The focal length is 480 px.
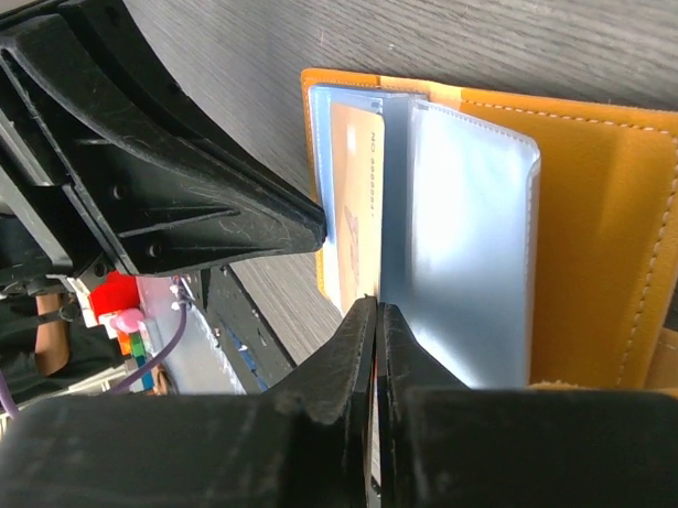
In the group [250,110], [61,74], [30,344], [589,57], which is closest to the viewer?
[589,57]

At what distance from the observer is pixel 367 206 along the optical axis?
15.6 cm

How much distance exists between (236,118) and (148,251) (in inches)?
4.33

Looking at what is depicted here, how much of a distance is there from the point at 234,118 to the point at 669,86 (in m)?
0.24

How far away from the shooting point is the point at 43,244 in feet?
0.64

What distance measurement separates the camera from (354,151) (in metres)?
0.16

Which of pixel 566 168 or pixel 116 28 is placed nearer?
pixel 566 168

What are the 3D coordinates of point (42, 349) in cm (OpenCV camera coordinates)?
(-88.0, 28.7, 149.9)

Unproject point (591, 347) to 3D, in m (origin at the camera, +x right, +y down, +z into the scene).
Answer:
(0.057, 0.021, 0.103)

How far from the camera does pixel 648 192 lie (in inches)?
3.43

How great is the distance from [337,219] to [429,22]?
0.262ft

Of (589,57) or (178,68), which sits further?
(178,68)

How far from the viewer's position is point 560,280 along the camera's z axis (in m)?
0.11

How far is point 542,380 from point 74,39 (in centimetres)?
17.9

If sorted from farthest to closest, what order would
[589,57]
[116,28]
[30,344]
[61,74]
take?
[30,344] → [116,28] → [61,74] → [589,57]

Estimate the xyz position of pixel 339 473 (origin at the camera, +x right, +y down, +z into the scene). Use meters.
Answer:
(0.000, 0.025, 0.054)

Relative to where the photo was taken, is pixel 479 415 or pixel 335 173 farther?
pixel 335 173

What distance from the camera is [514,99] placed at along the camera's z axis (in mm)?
111

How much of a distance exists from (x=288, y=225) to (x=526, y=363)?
0.372ft

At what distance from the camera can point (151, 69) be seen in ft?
0.62

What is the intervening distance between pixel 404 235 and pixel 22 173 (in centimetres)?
13.7

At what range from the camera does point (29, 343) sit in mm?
1508

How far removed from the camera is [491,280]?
0.11m
